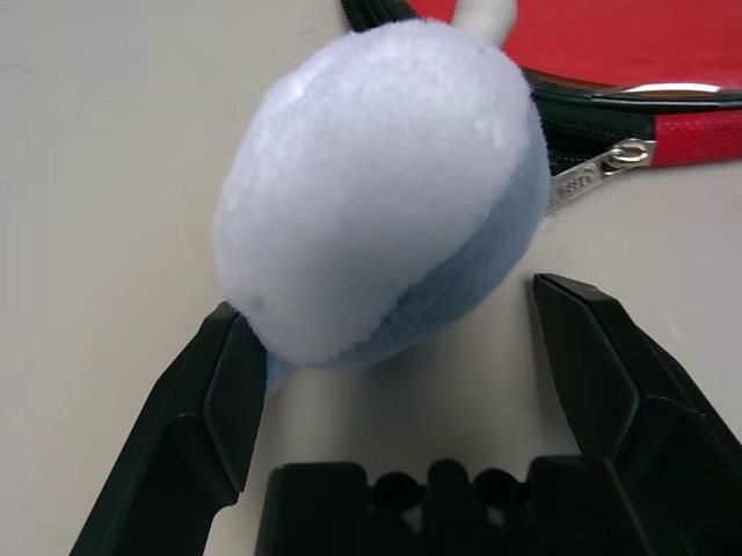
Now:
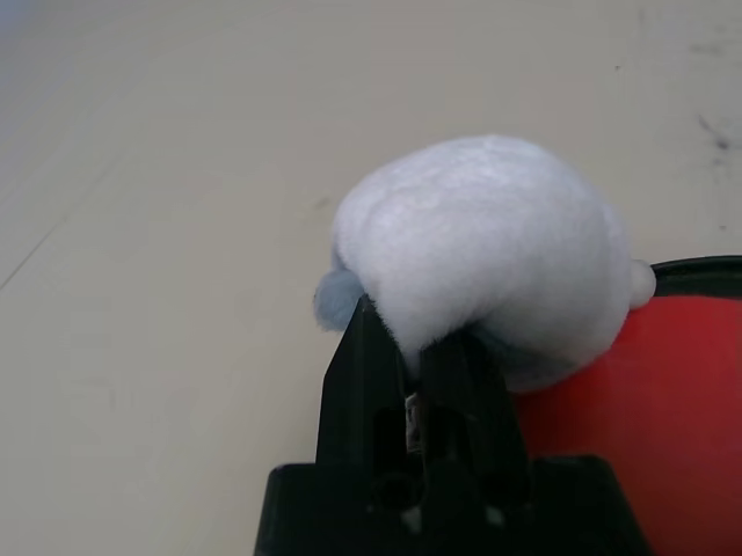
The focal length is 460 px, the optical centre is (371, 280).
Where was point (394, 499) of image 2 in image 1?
on the gripper
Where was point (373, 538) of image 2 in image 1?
on the gripper
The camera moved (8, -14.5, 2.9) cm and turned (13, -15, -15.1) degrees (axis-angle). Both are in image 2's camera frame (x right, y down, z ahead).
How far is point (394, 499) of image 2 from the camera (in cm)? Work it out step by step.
Match in image 1: it moves with the camera, so can't triangulate
Depth ≈ 6.4 cm
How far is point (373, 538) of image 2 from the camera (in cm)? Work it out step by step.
Match in image 1: it moves with the camera, so can't triangulate
Depth ≈ 5.6 cm
